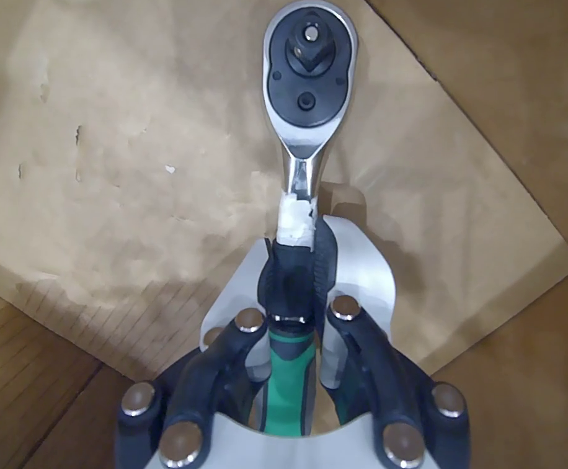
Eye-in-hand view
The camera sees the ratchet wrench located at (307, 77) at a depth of 0.089 meters.
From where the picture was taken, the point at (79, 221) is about 0.143 meters away.
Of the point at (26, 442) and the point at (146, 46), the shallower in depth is the point at (146, 46).
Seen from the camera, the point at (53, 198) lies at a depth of 0.139 meters.
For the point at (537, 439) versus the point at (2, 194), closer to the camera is the point at (537, 439).
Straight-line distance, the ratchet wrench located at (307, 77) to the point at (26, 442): 0.188 meters.
